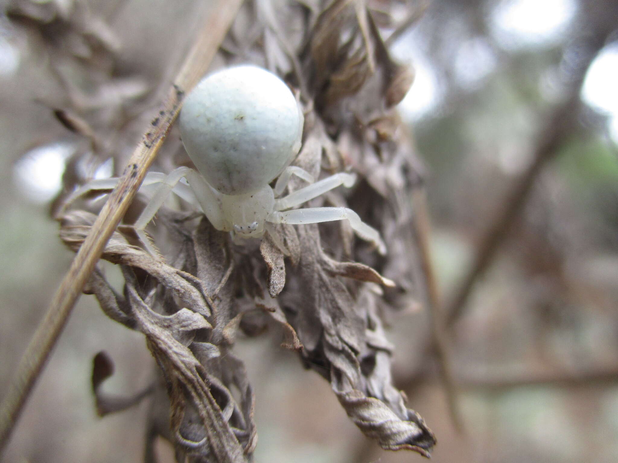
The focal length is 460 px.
The picture puts the white crab spider at a depth of 22 mm.
Taking depth into account, the dried leaf near x=107, y=399 and the white crab spider near x=244, y=159 are 15 mm apart.
The distance from the camera to the dried leaf near x=107, y=399 is 25 mm.
Measured from the camera, the spot at x=316, y=329 is 22 mm away.
The depth of the spot at x=321, y=366 is 22 mm.
The 3D distance between the spot at x=316, y=329 and the spot at x=321, y=366 comes to 2 mm.
The z-distance from the camera to the spot at x=335, y=289 is 23 mm.
